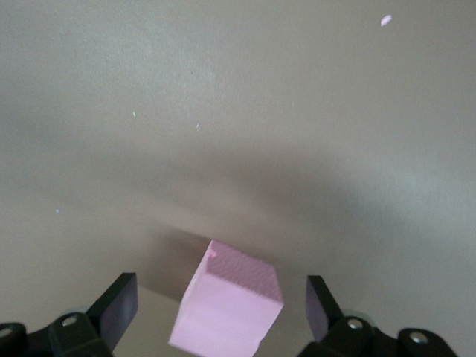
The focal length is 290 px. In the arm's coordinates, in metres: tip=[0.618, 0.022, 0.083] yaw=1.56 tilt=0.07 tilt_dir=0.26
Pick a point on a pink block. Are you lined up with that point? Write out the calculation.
Pink block: at (232, 304)
Spot straight below the gripper: (226, 237)
Gap right in the picture ≈ 0.005 m
Gap up in the picture ≈ -0.028 m
Picture right, in the arm's axes = (cos(yaw), sin(yaw)) = (cos(1.56), sin(1.56)) = (0.011, 1.000)
Picture up, in the arm's axes = (-sin(yaw), cos(yaw)) = (-1.000, 0.011)
Move = gap right * picture right + gap up * picture up = 0.005 * (0.011, 1.000) + (-0.028) * (-1.000, 0.011) = (0.028, 0.005) m
Goal = tip + move = (0.618, 0.022) + (0.028, 0.005) = (0.646, 0.027) m
Length of the move = sqrt(0.028^2 + 0.005^2) = 0.028 m
Lined up (within 0.02 m)? 0.028 >= 0.02, so no
